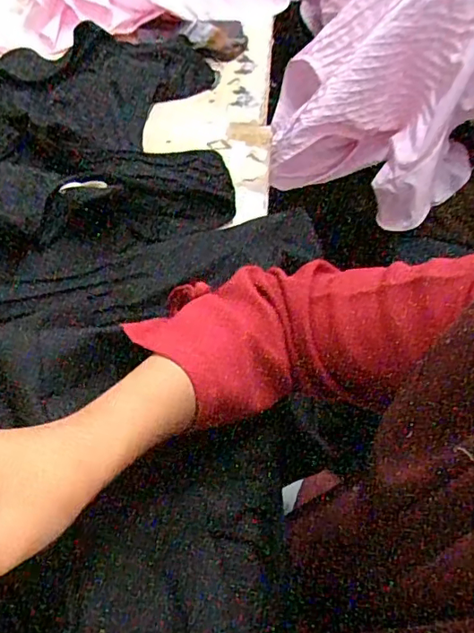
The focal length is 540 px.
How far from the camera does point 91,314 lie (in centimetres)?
44.8

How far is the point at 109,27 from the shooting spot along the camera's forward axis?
88.7cm

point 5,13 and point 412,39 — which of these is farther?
point 5,13

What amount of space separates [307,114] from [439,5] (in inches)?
8.21

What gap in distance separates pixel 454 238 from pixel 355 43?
348 millimetres

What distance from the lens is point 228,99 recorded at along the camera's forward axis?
0.770 metres

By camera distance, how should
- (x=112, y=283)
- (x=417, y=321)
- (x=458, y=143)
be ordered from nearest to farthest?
(x=417, y=321)
(x=112, y=283)
(x=458, y=143)

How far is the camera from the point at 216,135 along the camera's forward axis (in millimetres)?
692

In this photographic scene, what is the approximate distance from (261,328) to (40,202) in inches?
10.62

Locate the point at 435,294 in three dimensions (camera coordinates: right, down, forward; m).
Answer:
(0.114, -0.012, 0.318)

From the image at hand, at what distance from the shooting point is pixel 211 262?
52.8 cm

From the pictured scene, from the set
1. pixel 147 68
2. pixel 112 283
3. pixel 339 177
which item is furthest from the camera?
pixel 339 177

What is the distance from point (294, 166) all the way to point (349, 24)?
217 millimetres

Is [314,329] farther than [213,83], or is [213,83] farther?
[213,83]

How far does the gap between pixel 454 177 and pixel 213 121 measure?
0.429 metres

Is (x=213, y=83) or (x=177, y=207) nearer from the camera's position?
(x=177, y=207)

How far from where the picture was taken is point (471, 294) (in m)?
0.311

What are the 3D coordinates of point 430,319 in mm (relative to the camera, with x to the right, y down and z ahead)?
(114, 3, 327)

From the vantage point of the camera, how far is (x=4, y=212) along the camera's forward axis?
1.628ft

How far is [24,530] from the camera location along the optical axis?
0.657 feet

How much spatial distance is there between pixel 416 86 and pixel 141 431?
80.0 centimetres

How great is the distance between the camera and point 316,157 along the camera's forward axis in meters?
0.928

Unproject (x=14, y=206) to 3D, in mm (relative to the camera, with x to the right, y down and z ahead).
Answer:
(-206, -101, 499)
